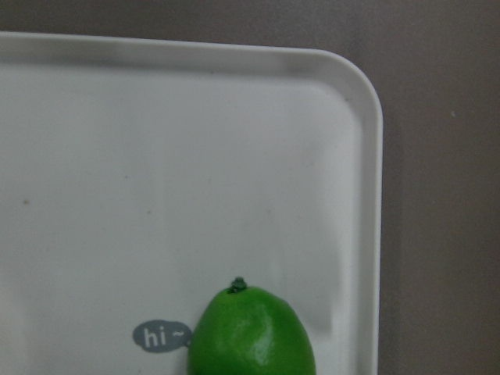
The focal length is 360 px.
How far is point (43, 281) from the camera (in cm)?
17.6
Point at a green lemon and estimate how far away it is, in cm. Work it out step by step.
Position in the image: (248, 332)
Edge pixels: (197, 326), (302, 326)
Apparent size = 302 - 197 = 105 px
True size: about 4.8 cm
Depth = focal length * true size / apparent size = 360 * 4.8 / 105 = 16.5 cm
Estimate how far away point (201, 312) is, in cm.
18.0
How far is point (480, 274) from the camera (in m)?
0.192
